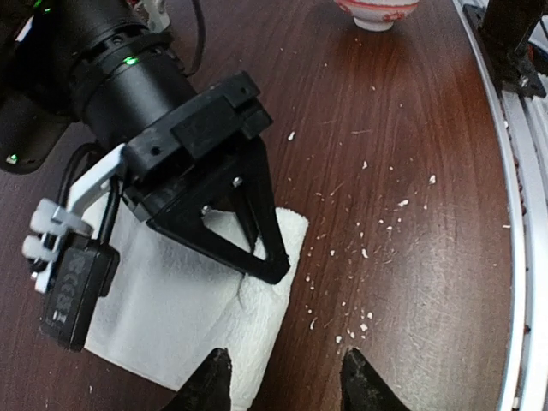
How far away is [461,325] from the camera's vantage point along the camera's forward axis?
5.85 inches

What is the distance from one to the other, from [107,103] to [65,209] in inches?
1.97

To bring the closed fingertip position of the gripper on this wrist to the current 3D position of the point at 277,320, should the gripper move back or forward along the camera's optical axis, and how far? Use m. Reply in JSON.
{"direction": "forward", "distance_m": 0.066}

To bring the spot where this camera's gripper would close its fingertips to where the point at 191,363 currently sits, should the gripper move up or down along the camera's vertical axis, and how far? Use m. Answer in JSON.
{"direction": "down", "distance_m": 0.043}

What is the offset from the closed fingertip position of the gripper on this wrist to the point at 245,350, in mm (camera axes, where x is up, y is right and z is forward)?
(-23, -21, 55)

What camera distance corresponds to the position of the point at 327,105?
23.9 cm

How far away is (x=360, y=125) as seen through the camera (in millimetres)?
224

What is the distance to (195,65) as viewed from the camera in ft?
0.98

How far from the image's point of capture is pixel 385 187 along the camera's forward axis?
0.20 meters

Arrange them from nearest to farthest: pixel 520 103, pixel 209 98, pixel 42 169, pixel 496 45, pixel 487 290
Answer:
pixel 209 98 < pixel 487 290 < pixel 520 103 < pixel 496 45 < pixel 42 169

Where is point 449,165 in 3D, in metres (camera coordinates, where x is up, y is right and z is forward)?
(0.038, 0.131, 0.196)

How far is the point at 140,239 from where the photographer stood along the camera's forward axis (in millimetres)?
206

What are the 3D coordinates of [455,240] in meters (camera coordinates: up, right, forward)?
(-0.018, 0.119, 0.172)

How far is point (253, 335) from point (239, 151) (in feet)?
0.32

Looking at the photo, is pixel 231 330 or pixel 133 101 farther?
pixel 231 330

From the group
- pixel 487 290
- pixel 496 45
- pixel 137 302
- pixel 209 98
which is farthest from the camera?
pixel 496 45

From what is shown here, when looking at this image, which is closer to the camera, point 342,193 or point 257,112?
point 257,112

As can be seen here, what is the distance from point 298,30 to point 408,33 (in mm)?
133

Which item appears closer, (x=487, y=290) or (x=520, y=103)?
(x=487, y=290)

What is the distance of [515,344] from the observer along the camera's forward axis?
0.439 feet

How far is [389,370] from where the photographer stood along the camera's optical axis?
147 millimetres

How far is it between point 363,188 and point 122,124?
0.16m

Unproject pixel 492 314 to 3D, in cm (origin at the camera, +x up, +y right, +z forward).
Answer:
(-6.6, 13.9, 14.6)

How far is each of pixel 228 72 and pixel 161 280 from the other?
0.22 m

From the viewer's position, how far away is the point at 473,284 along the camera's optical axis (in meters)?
0.16

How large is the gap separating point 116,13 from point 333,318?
0.677ft

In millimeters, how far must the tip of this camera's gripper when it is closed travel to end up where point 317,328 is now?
77
